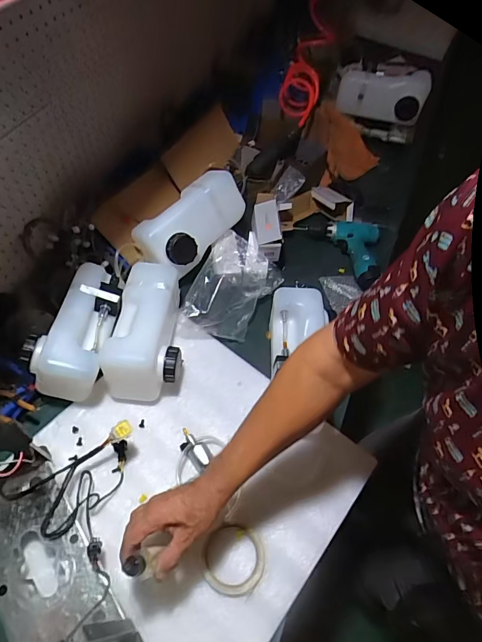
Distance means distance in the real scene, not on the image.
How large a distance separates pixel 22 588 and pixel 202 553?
25.8 cm

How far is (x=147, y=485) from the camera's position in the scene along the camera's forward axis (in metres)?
0.693

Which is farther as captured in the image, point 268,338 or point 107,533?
point 268,338

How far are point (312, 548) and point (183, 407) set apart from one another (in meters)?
0.329

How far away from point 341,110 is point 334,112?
0.026 m

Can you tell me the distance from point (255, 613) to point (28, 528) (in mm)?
367

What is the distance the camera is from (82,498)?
0.664 meters

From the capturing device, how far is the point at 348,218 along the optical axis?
1044mm

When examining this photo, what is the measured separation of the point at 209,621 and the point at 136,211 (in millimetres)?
831

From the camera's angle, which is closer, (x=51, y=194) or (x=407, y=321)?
(x=407, y=321)

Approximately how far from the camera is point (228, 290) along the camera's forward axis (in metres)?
0.885

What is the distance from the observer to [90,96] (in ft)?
2.958

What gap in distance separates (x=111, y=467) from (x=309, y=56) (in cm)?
131.8

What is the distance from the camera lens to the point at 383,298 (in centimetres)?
37.2

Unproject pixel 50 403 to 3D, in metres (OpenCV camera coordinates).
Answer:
(-0.366, 0.158, 0.768)

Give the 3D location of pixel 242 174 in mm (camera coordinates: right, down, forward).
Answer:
(4, -391, 1062)

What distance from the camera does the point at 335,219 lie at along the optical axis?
1.057 meters

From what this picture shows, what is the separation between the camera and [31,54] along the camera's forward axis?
703 mm

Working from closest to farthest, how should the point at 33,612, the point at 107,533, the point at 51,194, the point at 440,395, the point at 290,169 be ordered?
1. the point at 440,395
2. the point at 33,612
3. the point at 107,533
4. the point at 51,194
5. the point at 290,169

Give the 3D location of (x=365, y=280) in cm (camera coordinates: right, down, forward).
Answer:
(29.5, -9.5, 94.7)

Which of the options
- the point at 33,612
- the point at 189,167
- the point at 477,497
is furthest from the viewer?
the point at 189,167

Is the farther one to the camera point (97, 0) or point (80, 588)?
point (97, 0)

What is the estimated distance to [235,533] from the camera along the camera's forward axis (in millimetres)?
636
